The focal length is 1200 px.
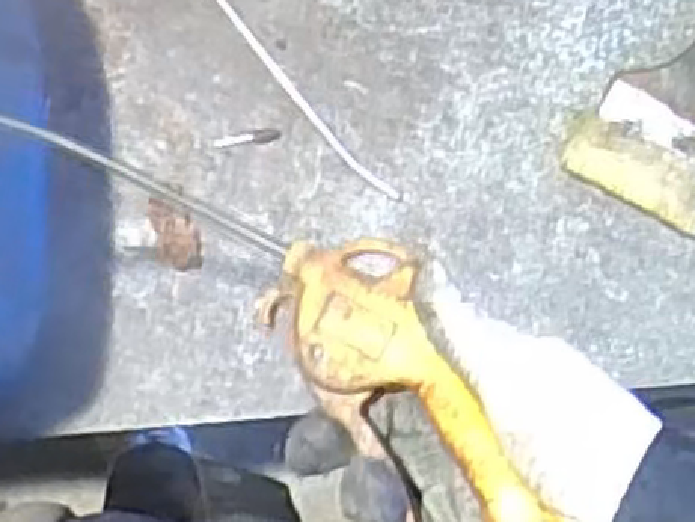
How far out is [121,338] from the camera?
85.0 centimetres

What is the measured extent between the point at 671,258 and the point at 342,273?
44.5 cm

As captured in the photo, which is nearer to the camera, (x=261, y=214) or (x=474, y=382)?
(x=474, y=382)

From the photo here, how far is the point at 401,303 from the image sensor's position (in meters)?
0.417

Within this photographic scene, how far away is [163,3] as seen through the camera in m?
0.852

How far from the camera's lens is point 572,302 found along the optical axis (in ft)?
2.683

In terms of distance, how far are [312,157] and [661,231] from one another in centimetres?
24.4

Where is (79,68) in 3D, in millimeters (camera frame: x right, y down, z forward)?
(-183, -131, 852)

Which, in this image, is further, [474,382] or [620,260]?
[620,260]

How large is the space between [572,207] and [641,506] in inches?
18.84

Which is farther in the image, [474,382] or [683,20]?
[683,20]

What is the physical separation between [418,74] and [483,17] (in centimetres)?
6.0

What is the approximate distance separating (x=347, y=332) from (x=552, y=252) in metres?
0.428

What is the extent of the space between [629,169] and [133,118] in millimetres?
341

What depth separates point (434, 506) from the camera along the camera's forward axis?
420 millimetres

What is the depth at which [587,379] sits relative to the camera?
0.392 metres

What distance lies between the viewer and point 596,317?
81.3 centimetres

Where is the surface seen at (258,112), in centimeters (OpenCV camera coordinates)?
(-6.0, -10.2, 84.5)

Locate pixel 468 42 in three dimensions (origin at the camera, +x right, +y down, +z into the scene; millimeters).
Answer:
(84, -150, 838)

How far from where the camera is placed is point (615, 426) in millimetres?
380

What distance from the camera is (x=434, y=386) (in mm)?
409
